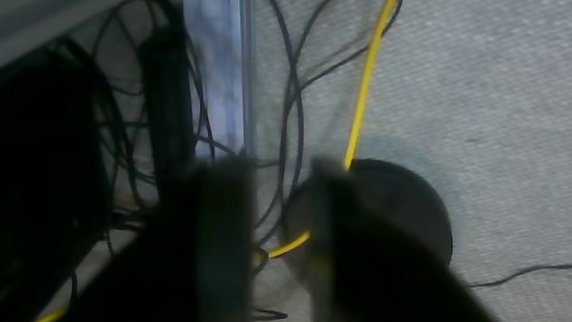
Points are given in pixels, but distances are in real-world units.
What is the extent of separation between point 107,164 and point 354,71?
0.371 meters

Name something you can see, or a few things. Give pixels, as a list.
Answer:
- yellow cable (386, 14)

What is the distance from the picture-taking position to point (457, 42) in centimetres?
70.4

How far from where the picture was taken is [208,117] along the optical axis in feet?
2.612

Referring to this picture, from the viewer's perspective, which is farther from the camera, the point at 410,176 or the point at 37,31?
the point at 410,176

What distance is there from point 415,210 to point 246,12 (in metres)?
0.326

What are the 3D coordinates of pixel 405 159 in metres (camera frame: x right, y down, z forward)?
(0.155, 0.001, 0.777)

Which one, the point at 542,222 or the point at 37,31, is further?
the point at 542,222

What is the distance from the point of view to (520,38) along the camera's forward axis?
688 millimetres

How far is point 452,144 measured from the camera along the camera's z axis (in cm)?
75.6

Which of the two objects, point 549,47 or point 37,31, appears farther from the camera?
point 549,47

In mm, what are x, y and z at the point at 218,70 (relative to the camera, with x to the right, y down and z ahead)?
(-87, -112, 769)

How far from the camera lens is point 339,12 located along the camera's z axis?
2.354 feet

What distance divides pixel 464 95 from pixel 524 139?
0.304 feet

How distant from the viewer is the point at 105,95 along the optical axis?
2.699ft

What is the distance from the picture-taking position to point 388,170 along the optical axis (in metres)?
0.781

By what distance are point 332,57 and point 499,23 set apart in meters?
0.192

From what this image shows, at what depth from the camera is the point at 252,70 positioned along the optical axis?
769mm
